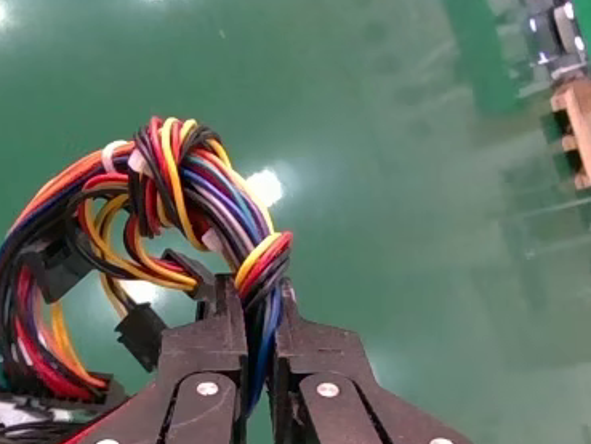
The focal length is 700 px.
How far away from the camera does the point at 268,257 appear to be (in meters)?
0.144

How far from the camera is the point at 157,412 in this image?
10.5 cm

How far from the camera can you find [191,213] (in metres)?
0.154

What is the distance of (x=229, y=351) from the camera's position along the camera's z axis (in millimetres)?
124
